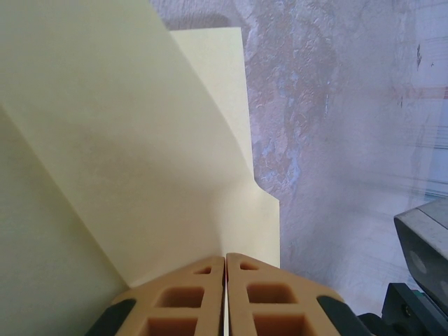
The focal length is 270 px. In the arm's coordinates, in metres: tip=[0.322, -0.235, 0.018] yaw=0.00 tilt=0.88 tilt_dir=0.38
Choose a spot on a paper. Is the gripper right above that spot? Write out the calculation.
Paper: at (103, 94)
Going straight down, the gripper lands at: (215, 262)
Error right in the image ≈ -0.037 m
Error up in the image ≈ 0.054 m
Image right, in the arm's axes = (cos(yaw), sin(yaw)) = (cos(0.00), sin(0.00)) = (1.000, 0.000)
Image up, in the arm's axes = (-sin(yaw), cos(yaw)) = (0.000, 1.000)
Move = error right × image right + error up × image up = -0.037 × (1.000, 0.000) + 0.054 × (0.000, 1.000) = (-0.037, 0.054) m
Target = tip + move = (0.322, -0.235) + (-0.037, 0.054) = (0.285, -0.181) m
Length of the move = √((-0.037)² + 0.054²) = 0.065 m
Lined up (within 0.02 m)? 0.065 ≥ 0.02, so no
